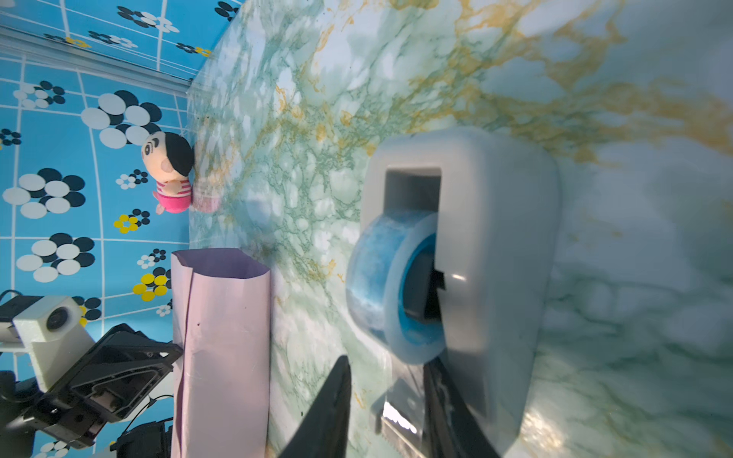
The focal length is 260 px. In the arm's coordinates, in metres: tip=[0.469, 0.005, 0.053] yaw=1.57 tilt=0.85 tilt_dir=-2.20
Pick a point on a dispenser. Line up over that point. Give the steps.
Dispenser: at (495, 237)
Going straight down, the gripper lands at: (442, 333)
Error right in the image ≈ 0.040 m
Error up in the image ≈ 0.048 m
Image right, in the arm's axes = (cos(yaw), sin(yaw)) = (cos(1.57), sin(1.57)) = (0.001, 1.000)
Image up, in the arm's axes = (-sin(yaw), cos(yaw)) = (-1.000, 0.001)
Move = error right × image right + error up × image up = 0.040 × (0.001, 1.000) + 0.048 × (-1.000, 0.001) = (-0.048, 0.040) m
Target = tip + move = (0.469, 0.005) + (-0.048, 0.040) = (0.421, 0.045) m
Distance to move = √((-0.048)² + 0.040²) = 0.062 m
Lined up before moving (within 0.02 m)? 0.062 ≥ 0.02, so no
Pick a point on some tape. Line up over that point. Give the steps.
Tape: at (380, 285)
Going straight down, the gripper lands at: (442, 333)
Error right in the image ≈ 0.015 m (measured in the arm's xy plane; from this camera angle, the point appears left of the landing spot)
Error up in the image ≈ 0.035 m
Image right, in the arm's axes = (cos(yaw), sin(yaw)) = (cos(1.57), sin(1.57)) = (0.001, 1.000)
Image up, in the arm's axes = (-sin(yaw), cos(yaw)) = (-1.000, 0.001)
Move = error right × image right + error up × image up = 0.015 × (0.001, 1.000) + 0.035 × (-1.000, 0.001) = (-0.035, 0.015) m
Target = tip + move = (0.469, 0.005) + (-0.035, 0.015) = (0.434, 0.020) m
Distance to move = √((-0.035)² + 0.015²) = 0.038 m
Lined up before moving (within 0.02 m)? 0.038 ≥ 0.02, so no
